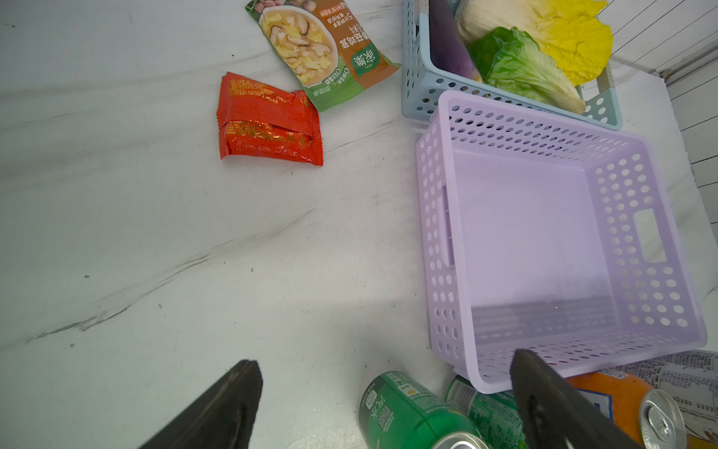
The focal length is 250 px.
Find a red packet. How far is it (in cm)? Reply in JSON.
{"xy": [267, 120], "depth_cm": 24.4}
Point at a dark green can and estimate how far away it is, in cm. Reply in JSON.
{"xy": [407, 418], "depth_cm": 17.3}
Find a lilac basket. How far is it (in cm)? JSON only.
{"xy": [557, 270], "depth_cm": 35.4}
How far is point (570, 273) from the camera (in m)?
0.360
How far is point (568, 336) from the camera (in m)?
0.336
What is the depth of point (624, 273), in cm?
34.0
